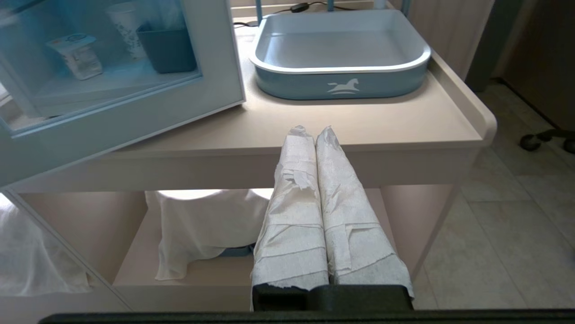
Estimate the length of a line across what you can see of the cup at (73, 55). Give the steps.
Real span ≈ 7.5 cm
Endpoints: (69, 35), (79, 79)
Apparent span = √((79 - 69)² + (79 - 35)²) = 45 px
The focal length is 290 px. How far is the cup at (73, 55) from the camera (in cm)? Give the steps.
Depth = focal length · real span / apparent span = 290 · 7.5 / 45 = 48.3 cm
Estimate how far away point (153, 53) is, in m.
0.49
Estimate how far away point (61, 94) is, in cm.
49.9
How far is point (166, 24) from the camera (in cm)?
47.5
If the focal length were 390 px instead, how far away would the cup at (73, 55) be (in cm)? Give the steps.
Depth = focal length · real span / apparent span = 390 · 7.5 / 45 = 65.0 cm
